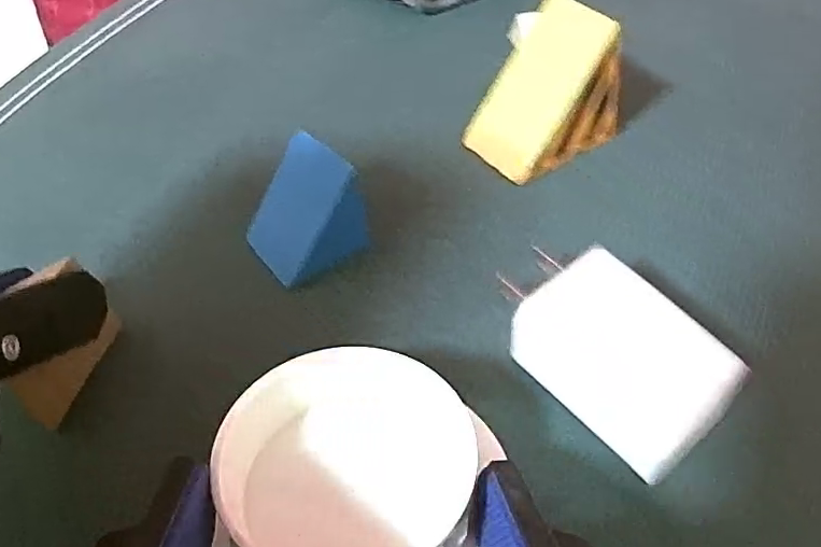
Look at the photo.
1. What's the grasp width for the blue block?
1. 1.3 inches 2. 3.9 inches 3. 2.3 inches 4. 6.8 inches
1
